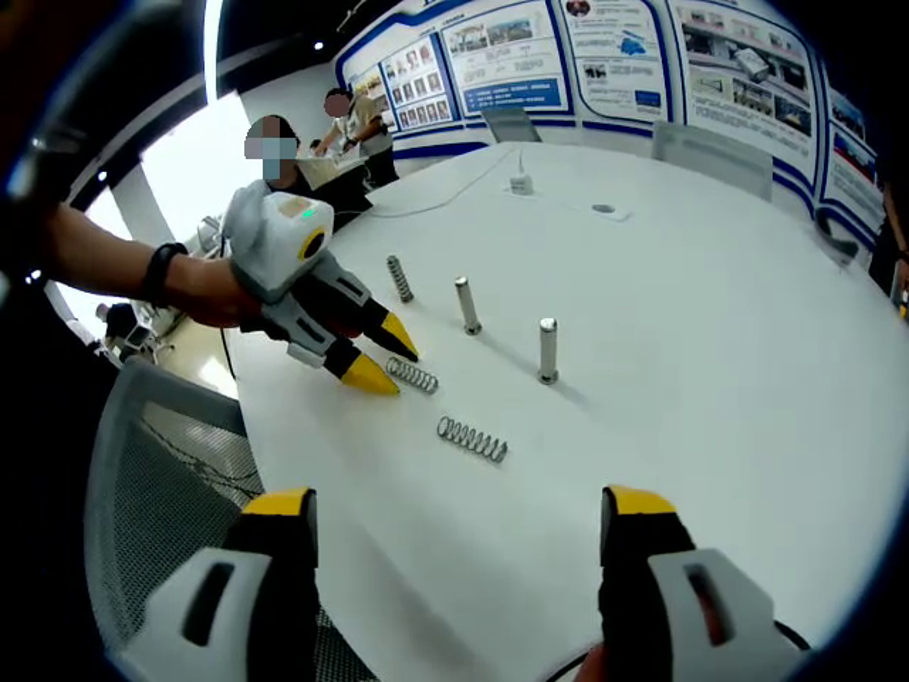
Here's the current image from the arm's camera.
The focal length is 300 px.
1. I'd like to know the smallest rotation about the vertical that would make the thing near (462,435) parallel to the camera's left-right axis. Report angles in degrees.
34
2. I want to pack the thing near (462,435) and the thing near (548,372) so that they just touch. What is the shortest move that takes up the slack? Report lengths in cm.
6.1
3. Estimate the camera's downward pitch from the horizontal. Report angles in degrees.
44
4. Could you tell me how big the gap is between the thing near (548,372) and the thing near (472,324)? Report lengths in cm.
7.6
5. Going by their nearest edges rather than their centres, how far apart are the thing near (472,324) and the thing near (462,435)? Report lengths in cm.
9.4
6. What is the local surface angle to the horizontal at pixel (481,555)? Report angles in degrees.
0
